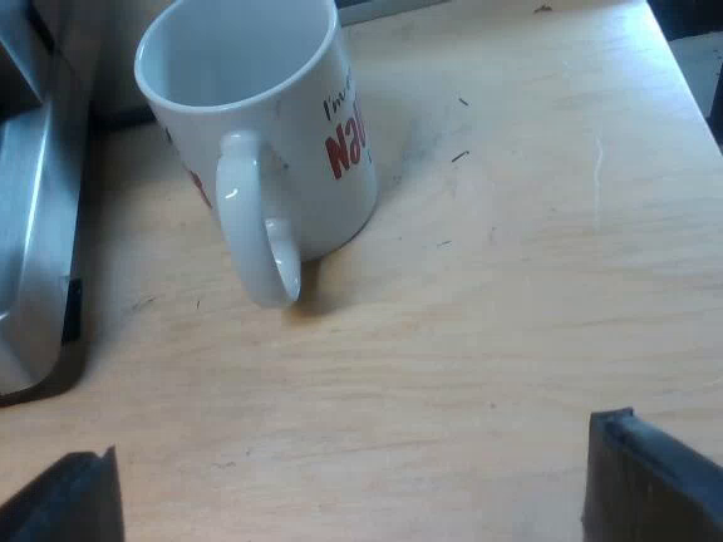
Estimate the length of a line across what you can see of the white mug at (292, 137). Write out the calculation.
Physical size ≈ 7.5 cm
Edges: (183, 163), (362, 121)
Size in pixels = √((362 − 183)² + (163 − 121)²) = 184 px
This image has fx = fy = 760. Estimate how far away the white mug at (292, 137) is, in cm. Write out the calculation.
Depth = focal length × physical size / size in pixels = 760 × 7.5 / 184 = 31.0 cm
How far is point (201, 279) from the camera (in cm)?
35.9
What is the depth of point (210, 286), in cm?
35.5
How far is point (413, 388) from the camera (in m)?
0.30
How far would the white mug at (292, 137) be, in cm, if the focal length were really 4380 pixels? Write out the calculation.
Depth = focal length × physical size / size in pixels = 4380 × 7.5 / 184 = 178.5 cm
